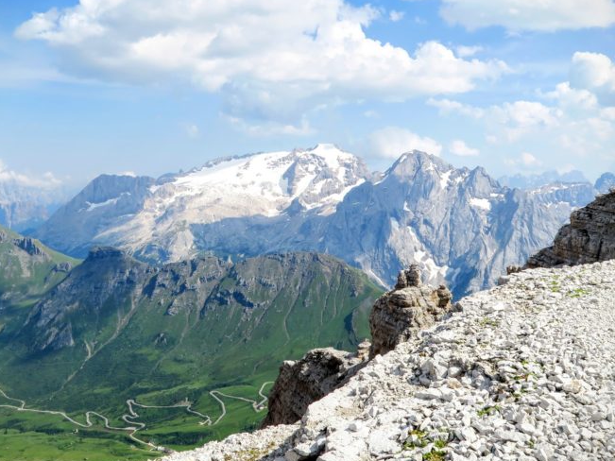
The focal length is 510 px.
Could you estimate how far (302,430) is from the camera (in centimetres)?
2437

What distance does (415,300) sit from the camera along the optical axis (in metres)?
61.8

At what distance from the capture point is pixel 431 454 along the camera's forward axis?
64.1 feet

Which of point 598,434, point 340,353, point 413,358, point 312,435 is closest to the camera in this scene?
point 598,434

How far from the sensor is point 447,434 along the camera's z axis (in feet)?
66.8

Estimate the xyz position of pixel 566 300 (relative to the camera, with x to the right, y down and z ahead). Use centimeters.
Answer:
(1542, 420, 3128)

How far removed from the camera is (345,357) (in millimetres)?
70662

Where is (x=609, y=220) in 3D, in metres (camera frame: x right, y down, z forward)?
(31.12, -1.03, 54.17)

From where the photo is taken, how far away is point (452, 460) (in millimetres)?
18906

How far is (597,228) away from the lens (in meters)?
55.1

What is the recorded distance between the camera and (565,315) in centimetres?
2909

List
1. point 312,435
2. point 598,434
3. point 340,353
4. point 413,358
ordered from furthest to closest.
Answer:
point 340,353 > point 413,358 > point 312,435 > point 598,434

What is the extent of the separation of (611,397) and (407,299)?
131 ft

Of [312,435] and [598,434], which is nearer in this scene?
[598,434]

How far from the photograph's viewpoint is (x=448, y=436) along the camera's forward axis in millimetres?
20274

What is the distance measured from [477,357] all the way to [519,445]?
6.55 meters

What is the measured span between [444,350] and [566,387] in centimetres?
643

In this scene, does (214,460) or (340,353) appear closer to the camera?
(214,460)

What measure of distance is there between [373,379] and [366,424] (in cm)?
543

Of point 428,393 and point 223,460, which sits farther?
point 223,460

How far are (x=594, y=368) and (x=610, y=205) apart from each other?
38.5 meters

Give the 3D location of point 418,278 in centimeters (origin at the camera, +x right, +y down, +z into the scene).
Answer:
(1646, 707, 7679)

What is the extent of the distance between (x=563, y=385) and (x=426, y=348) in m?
7.48
